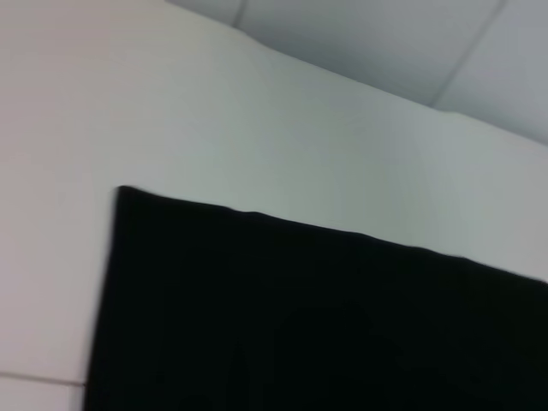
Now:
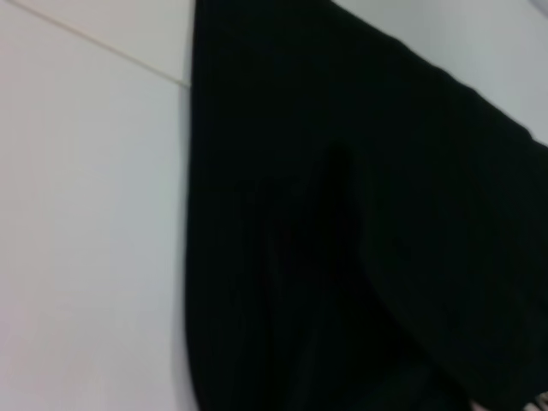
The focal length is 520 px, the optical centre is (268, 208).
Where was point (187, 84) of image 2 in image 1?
[84, 378]
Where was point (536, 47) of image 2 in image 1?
[532, 180]
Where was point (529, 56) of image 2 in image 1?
[526, 192]
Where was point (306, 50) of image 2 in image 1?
[242, 281]
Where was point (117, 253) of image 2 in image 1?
out of view
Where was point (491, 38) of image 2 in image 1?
[474, 190]
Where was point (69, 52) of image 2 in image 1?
out of view
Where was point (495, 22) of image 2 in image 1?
[475, 171]
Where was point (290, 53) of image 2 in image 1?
[221, 292]
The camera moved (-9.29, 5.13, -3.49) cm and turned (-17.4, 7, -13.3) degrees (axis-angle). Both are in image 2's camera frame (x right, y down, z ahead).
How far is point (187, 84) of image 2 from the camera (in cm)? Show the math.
Same point in image 1: (84, 378)
Lens distortion: small
Corrected for the turn = (84, 378) rotated by (17.4, -7, 13.3) degrees = (1, 166)
Shift in x = 1 - 187 = -186 px
Pixels from centre = 1 - 268 = -267 px
Depth = (focal length · move right - pixels from centre · move ahead) / shift = (520 · (-9.29) - (-267) · (-3.49)) / (-186) = (-4830.8 - 931.83) / (-186) = -5762.63 / (-186) = 31.0 cm
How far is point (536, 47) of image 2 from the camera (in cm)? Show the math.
Same point in image 1: (532, 180)
Lens distortion: small
Corrected for the turn = (532, 180) rotated by (17.4, -7, 13.3) degrees = (484, 77)
Shift in x = 484 - 536 = -52 px
Pixels from centre = 484 - 268 = 216 px
Depth = (focal length · move right - pixels from centre · move ahead) / shift = (520 · (-9.29) - 216 · (-3.49)) / (-52) = (-4830.8 - (-753.84)) / (-52) = -4076.96 / (-52) = 78.4 cm
